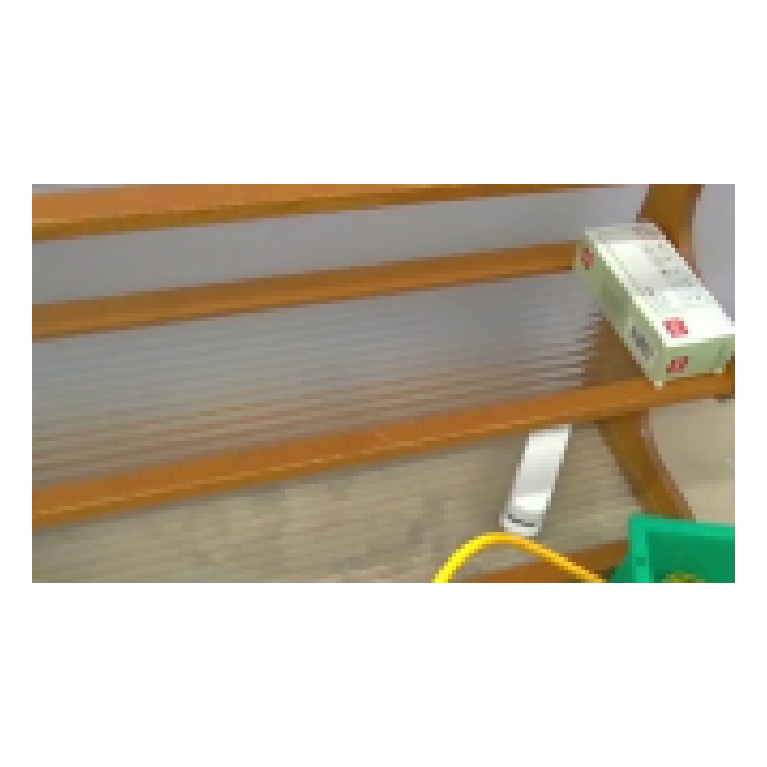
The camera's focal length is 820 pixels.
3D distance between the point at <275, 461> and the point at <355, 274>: 15.3 cm
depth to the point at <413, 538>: 59.2 cm
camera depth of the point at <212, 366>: 51.8 cm
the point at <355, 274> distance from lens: 53.3 cm
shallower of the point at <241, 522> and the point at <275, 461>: the point at <275, 461>
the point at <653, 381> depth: 49.6 cm
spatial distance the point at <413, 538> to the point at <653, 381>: 20.7 cm
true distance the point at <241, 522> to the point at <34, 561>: 13.6 cm
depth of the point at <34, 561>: 55.5 cm
